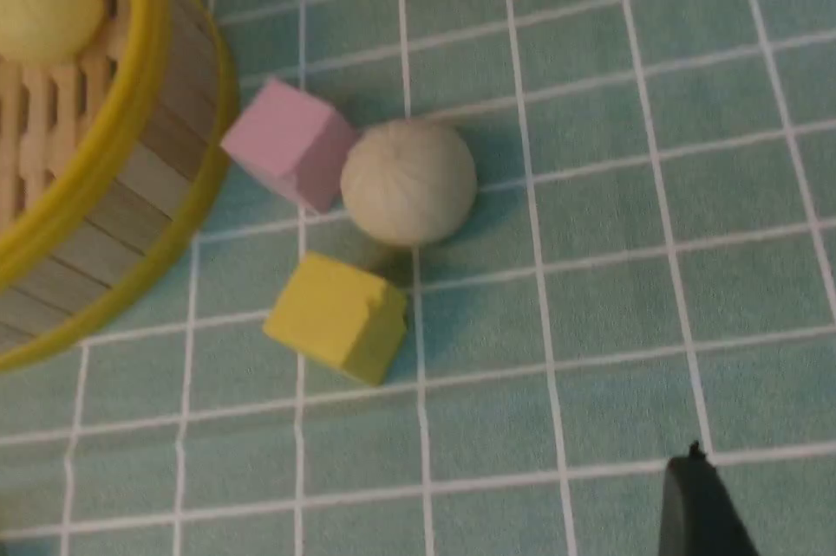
Q: In top-left-origin pixel coordinates, would checking whether the y of the pink cube located at (288, 142) is below the y of the yellow cube located at (338, 316) numerically return true?
A: yes
Q: Seen through the back of a slide of this image, which side holds the checked cloth located at (765, 260), right or left?
A: left
